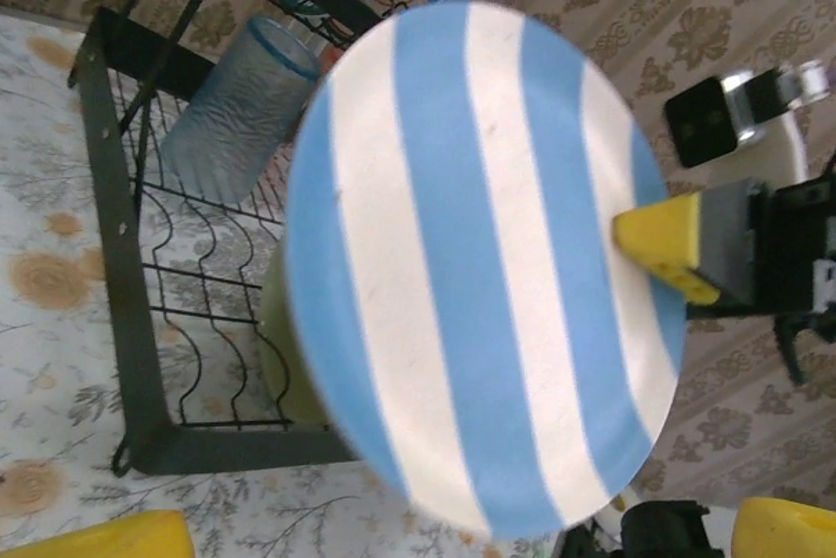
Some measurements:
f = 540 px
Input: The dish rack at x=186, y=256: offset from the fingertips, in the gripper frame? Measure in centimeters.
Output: The gripper should go 21.2 cm left, 6.0 cm down and 34.2 cm forward.
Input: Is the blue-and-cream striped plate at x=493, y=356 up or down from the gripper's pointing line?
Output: The gripper should go down.
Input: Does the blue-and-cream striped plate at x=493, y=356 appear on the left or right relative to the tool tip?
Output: Pretty sure it's right.
